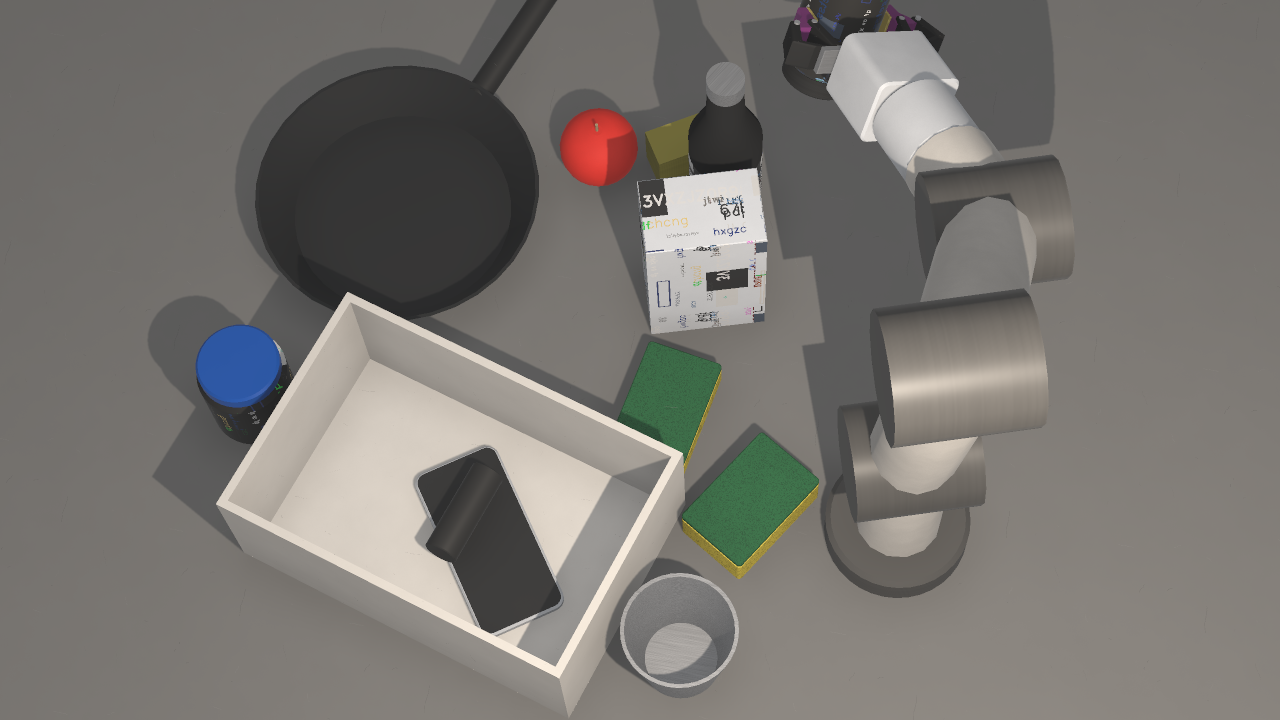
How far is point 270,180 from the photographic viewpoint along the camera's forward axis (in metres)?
2.071

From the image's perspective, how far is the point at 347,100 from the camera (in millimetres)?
2106

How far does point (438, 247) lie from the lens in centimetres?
207.7

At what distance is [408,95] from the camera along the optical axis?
2.114 m

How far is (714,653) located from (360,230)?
479 mm

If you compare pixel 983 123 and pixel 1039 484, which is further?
pixel 983 123

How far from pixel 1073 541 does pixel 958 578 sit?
98 millimetres

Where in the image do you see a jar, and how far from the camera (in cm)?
(242, 379), 193.7 cm

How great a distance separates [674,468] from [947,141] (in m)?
0.338

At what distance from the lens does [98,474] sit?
6.600ft

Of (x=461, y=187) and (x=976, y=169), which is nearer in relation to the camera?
(x=976, y=169)

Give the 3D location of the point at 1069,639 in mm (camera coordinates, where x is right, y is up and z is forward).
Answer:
(340, -221, 1932)

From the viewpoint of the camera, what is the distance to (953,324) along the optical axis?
1488mm

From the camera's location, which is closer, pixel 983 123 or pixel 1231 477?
pixel 1231 477

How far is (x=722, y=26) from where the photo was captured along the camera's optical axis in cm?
215.5

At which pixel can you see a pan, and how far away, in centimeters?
(402, 184), 210.1 centimeters

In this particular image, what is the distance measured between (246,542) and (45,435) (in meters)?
0.216

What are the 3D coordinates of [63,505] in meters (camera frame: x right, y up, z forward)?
(-0.473, -0.119, 2.002)

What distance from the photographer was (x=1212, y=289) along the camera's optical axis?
2.043 metres
